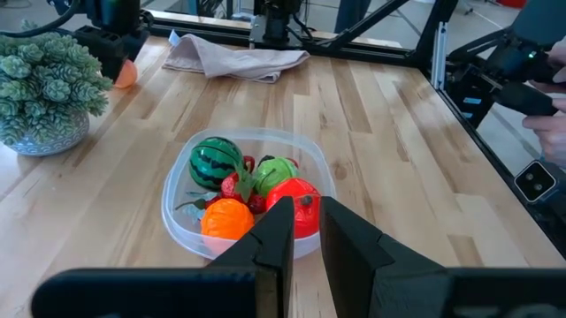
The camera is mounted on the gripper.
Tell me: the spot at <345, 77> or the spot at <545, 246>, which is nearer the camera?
the spot at <545, 246>
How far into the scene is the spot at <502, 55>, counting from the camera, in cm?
34.0 cm
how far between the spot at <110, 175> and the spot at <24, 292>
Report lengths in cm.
14.4 cm
